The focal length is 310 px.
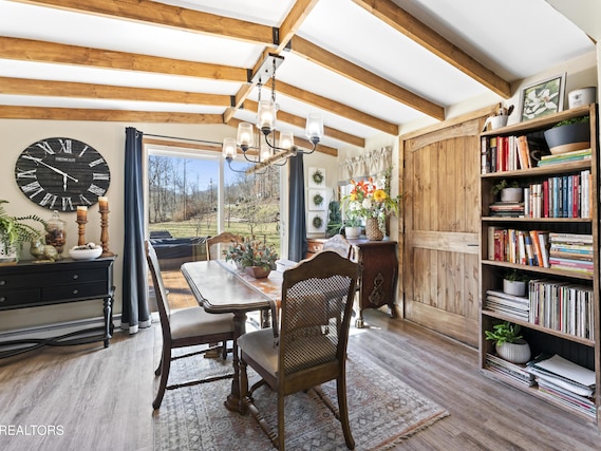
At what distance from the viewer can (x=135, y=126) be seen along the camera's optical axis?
3.64 m

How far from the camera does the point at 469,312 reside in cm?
296

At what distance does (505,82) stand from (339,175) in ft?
8.11

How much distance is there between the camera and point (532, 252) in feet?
7.26

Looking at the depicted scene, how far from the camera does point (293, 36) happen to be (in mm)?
2220

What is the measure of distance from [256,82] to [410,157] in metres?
1.92

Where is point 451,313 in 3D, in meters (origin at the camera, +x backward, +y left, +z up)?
(-3.13, -1.53, -0.89)

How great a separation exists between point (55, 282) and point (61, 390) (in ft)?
3.37

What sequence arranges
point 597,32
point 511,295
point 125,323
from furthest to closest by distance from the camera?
point 125,323 → point 511,295 → point 597,32

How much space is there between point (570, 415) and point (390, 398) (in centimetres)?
110

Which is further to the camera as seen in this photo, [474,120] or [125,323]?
[125,323]

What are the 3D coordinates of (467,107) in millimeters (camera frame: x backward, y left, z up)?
(-2933, -1586, 1124)

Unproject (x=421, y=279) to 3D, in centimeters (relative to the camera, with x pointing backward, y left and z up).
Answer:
(-348, -137, -61)

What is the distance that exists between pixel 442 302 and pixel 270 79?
2.82 meters

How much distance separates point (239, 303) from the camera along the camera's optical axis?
1.80 metres

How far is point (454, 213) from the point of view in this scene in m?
3.09

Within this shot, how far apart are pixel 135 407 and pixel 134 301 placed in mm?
1528

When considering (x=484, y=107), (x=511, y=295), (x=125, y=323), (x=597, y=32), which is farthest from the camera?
(x=125, y=323)

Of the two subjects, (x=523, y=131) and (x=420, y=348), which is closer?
(x=523, y=131)

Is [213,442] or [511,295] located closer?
[213,442]

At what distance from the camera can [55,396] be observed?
7.36 ft

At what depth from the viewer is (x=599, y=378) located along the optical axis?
5.98 ft

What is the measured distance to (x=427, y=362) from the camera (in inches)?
104
